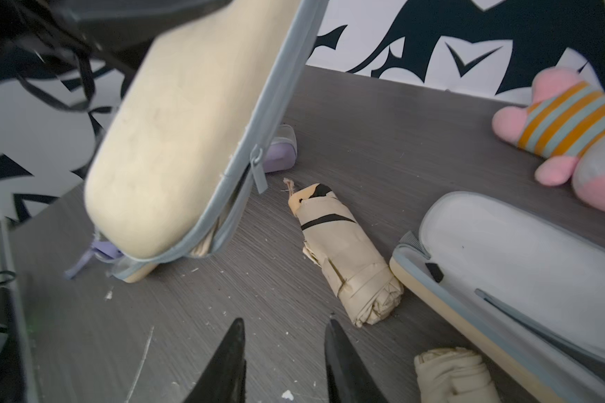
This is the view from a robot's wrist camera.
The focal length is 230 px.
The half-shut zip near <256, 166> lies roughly 0.069 metres from the fingertips.
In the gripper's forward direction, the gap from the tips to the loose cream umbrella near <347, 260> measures 0.122 metres.
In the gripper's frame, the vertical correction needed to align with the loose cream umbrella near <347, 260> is 0.072 metres down.
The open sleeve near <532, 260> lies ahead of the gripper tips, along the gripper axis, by 0.129 metres.
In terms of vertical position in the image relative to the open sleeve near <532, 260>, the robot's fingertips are further down.
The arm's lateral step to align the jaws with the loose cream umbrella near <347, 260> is 0.054 metres to the right.
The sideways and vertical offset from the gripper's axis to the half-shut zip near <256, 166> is 0.018 metres to the left and 0.049 metres up.
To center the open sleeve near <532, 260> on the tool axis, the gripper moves 0.247 metres to the right and 0.076 metres down.
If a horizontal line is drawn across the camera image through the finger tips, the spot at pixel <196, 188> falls above it.
